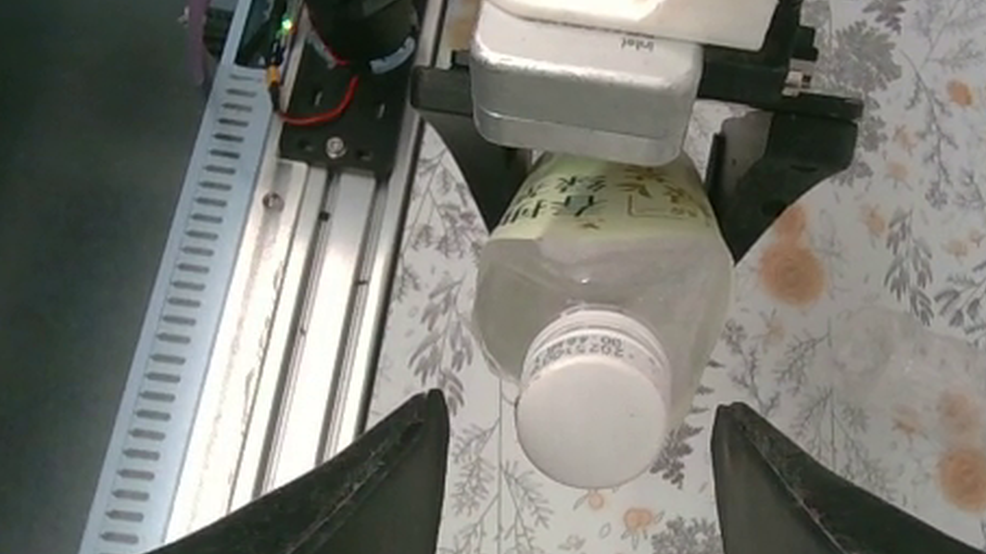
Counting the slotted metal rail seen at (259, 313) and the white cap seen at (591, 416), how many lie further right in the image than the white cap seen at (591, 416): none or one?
None
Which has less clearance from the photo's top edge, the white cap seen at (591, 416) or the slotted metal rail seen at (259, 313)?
The slotted metal rail
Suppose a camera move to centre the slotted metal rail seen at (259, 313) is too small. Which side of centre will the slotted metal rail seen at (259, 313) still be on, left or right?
Left
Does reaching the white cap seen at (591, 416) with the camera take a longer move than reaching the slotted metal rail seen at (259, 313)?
No
